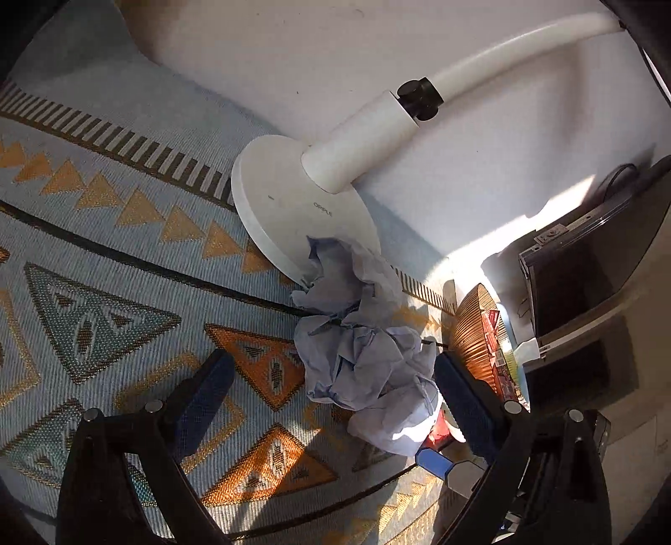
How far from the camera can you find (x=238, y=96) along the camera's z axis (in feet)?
0.637

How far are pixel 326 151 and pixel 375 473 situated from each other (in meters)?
0.254

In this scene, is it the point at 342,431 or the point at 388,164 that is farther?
the point at 388,164

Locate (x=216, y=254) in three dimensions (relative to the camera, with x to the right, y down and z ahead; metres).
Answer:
(-0.065, -0.014, 0.134)

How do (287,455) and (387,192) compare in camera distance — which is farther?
(387,192)

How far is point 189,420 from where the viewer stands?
68 mm

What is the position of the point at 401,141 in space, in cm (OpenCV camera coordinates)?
(5.5, -11.2, 18.1)

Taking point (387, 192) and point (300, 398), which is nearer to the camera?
point (300, 398)

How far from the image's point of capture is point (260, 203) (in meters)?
0.153

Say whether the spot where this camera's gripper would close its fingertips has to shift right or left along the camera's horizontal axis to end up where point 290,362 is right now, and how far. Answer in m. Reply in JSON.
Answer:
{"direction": "left", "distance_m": 0.024}

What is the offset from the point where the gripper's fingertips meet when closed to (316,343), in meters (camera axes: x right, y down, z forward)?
(-0.008, -0.003, -0.004)

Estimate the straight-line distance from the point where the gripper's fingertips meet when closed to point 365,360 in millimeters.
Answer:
19

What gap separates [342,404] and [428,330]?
0.214 meters

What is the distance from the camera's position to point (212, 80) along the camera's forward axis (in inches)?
6.75

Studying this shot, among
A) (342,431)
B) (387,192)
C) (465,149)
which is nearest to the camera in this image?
(342,431)

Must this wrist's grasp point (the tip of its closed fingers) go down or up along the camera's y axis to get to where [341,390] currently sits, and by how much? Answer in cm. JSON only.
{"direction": "down", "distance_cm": 2.0}

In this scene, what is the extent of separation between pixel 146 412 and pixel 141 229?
0.291 ft

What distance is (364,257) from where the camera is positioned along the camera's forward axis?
0.437ft

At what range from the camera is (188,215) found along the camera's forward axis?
0.128 meters

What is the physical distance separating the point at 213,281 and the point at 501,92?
1.116 ft

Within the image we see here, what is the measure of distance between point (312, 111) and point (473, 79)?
159mm

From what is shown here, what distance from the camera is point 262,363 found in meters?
0.128

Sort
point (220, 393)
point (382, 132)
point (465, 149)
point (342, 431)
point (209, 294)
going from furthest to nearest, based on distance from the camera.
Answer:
point (465, 149)
point (382, 132)
point (342, 431)
point (209, 294)
point (220, 393)

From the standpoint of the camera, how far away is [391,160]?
0.286 m

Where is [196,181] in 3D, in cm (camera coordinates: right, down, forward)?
(-8.7, -6.3, 14.0)

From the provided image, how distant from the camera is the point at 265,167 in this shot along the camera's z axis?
6.72 inches

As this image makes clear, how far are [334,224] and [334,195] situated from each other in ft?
0.125
